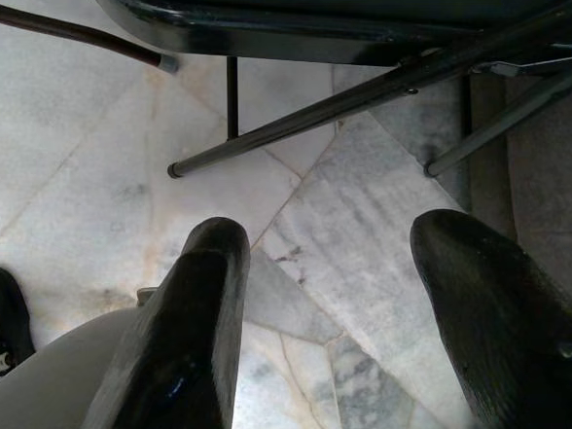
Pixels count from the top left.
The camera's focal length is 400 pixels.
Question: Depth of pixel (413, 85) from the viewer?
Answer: 276 mm.

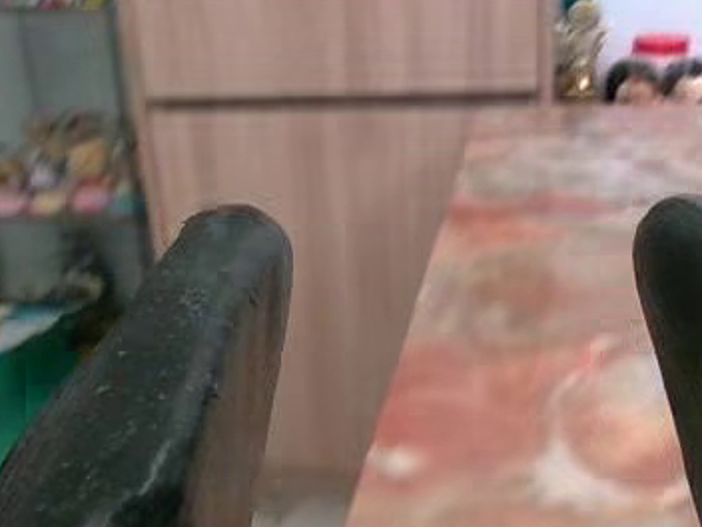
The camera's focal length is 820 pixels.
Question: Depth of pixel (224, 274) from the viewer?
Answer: 85 mm.

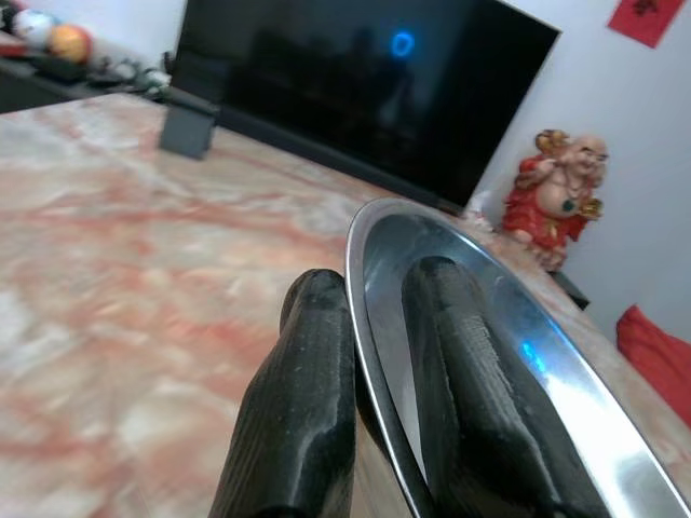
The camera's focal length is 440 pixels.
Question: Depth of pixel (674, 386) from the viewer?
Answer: 880 mm.

